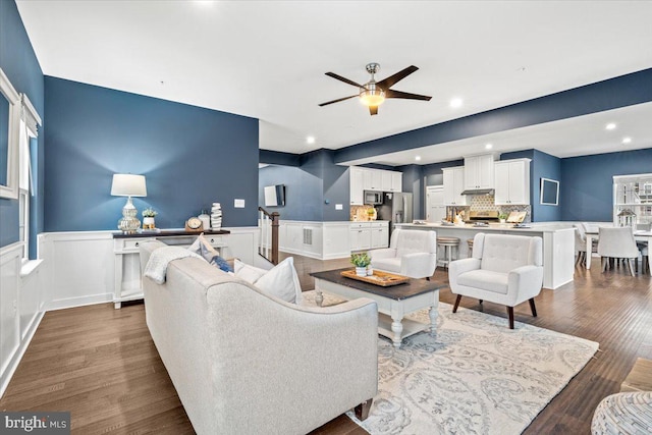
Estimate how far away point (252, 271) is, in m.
1.98
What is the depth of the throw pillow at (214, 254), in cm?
237.5
